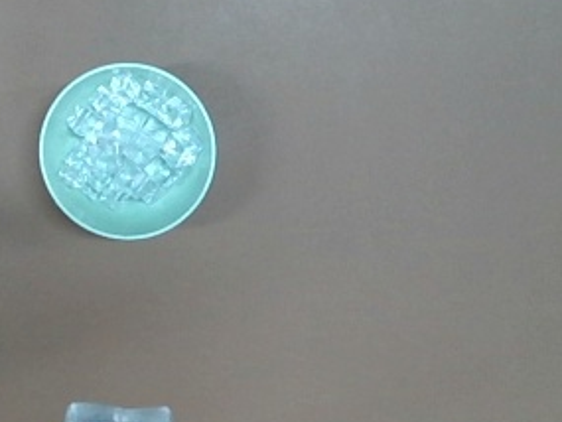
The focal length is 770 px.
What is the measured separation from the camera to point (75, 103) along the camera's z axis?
0.578 m

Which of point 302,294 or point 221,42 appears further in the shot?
point 302,294

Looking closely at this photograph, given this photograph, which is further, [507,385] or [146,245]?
[507,385]

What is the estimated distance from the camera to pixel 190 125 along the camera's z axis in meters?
0.595

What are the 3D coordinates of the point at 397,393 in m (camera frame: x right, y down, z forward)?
(0.100, 0.161, 0.691)

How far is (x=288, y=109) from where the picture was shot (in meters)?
0.633

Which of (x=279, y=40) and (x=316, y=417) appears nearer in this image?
(x=279, y=40)

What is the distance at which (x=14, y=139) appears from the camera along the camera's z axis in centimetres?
60.7

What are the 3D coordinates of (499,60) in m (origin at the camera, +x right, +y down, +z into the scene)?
(0.173, -0.121, 0.650)

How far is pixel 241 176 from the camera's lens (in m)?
0.638

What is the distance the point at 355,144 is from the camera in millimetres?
646

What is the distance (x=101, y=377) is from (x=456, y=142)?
361mm

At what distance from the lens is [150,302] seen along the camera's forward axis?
0.646 meters

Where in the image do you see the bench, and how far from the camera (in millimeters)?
[513, 350], 698 millimeters

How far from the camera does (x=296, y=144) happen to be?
25.17 inches

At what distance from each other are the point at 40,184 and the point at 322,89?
0.802 ft

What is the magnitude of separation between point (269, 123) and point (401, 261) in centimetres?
16.3

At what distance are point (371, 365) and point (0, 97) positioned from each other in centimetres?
39.1
